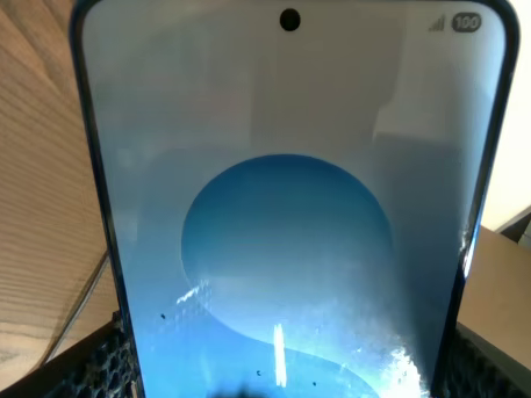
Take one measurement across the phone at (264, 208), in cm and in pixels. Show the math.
Real size ≈ 7.6 cm
Endpoints: (101, 208), (480, 208)
Size in pixels = 480 - 101 = 379 px
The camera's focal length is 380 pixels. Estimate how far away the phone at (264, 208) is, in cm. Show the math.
Distance = focal length * real size / size in pixels = 380 * 7.6 / 379 = 7.6 cm
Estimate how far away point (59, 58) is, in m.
0.203
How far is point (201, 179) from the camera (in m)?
0.073
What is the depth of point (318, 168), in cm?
7.2
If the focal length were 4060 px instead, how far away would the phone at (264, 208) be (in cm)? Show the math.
Distance = focal length * real size / size in pixels = 4060 * 7.6 / 379 = 81.4 cm
